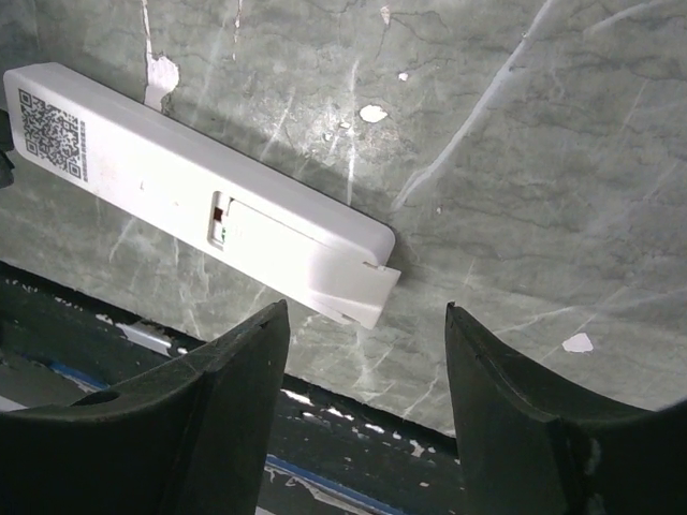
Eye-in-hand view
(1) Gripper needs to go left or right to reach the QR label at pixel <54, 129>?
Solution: left
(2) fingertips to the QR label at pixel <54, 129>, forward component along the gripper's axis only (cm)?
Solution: 5.8 cm
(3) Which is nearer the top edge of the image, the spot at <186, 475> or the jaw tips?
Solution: the jaw tips
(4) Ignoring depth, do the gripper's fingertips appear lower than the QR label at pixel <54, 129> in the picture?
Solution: yes
